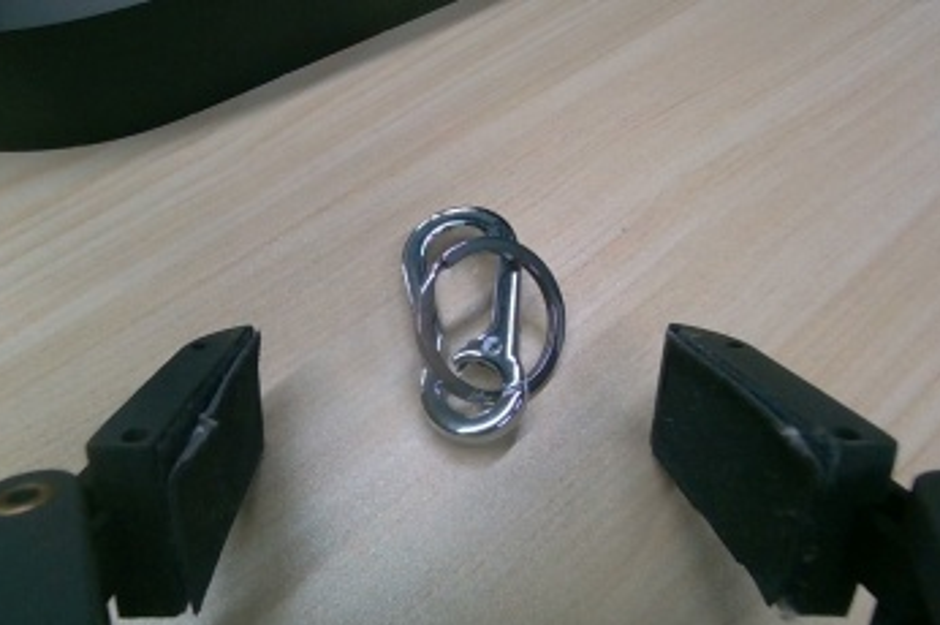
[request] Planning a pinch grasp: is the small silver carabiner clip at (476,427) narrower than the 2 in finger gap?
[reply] Yes.
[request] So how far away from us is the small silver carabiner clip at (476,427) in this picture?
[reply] Depth: 4.1 in.
